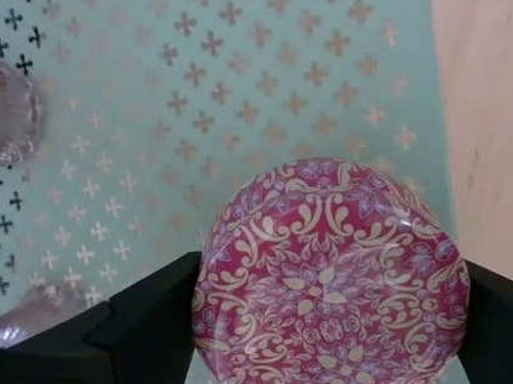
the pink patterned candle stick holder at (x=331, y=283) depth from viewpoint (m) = 0.082
